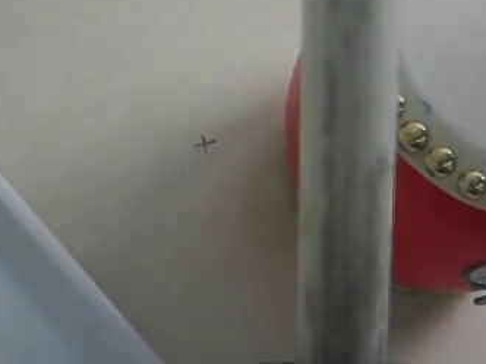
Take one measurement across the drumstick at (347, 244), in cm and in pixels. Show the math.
Physical size: about 1.4 cm
Edges: (298, 243), (389, 245)
Size in the image = sqrt((389 - 298)^2 + (245 - 243)^2) = 91 px
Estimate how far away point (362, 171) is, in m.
0.100
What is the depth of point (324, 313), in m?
0.105
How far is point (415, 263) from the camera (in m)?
0.270
